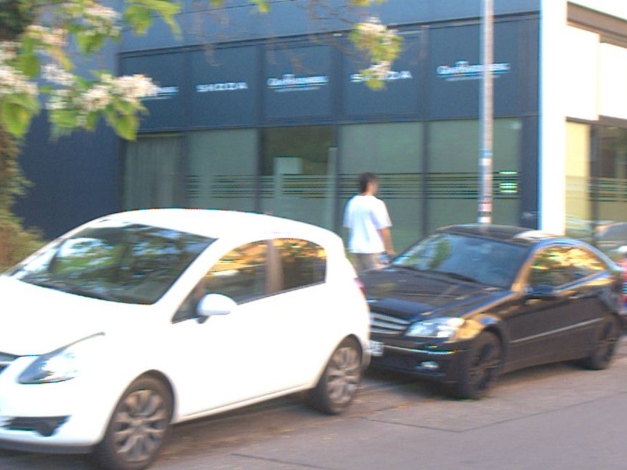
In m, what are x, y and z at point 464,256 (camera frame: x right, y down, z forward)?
(1.52, 0.21, 11.84)

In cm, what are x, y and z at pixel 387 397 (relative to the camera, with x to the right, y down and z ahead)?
(64, 134, 1016)

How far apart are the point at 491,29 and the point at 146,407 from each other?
457 inches

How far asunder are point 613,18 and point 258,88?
6.49 m

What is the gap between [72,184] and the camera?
24587mm

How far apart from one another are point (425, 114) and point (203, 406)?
42.5ft

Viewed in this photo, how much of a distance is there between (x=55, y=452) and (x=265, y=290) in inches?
90.0

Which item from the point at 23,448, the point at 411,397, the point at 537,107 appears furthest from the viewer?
the point at 537,107

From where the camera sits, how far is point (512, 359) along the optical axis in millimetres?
11268

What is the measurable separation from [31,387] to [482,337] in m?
5.03

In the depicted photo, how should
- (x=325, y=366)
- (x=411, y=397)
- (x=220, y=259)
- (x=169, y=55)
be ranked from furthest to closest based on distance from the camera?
(x=169, y=55), (x=411, y=397), (x=325, y=366), (x=220, y=259)

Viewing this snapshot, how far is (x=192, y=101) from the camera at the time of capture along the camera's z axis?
22679 mm

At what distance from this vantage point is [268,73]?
21.7 metres

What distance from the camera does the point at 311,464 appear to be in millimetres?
7492

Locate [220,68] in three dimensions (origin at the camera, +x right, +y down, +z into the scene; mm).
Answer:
(-1806, -3087, 22312)

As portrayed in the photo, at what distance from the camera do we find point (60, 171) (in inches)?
977

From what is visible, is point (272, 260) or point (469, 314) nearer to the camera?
point (272, 260)

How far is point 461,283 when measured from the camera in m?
11.2

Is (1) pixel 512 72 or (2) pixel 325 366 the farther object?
(1) pixel 512 72

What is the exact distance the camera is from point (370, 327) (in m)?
9.68

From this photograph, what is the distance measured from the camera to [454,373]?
33.9 ft

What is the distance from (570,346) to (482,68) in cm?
831
